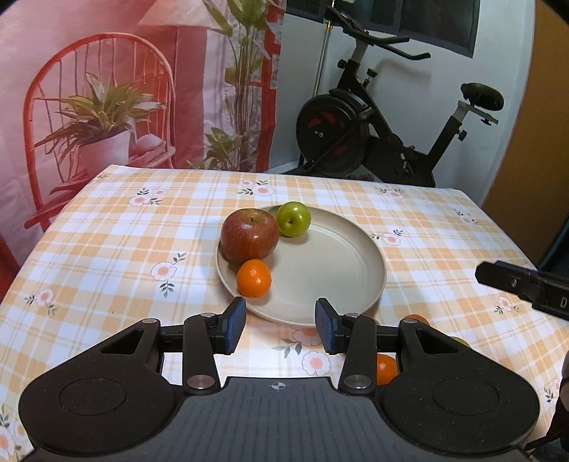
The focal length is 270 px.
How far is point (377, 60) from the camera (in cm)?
120.4
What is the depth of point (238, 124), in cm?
86.7
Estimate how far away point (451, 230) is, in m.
0.42
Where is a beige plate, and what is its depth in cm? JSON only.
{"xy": [341, 255], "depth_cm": 33.3}
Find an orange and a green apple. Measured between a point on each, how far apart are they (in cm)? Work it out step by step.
Orange: pixel (253, 278), depth: about 25.7 cm
Green apple: pixel (293, 219), depth: about 33.0 cm
Difference in the image plane: about 7.6 cm
Depth difference = 33.0 - 25.7 = 7.3 cm
Straight-line distance = sqrt(difference in the image plane^2 + depth difference^2) = sqrt(7.6^2 + 7.3^2) = 10.5 cm
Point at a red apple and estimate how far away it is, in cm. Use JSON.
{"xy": [250, 234], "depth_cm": 27.3}
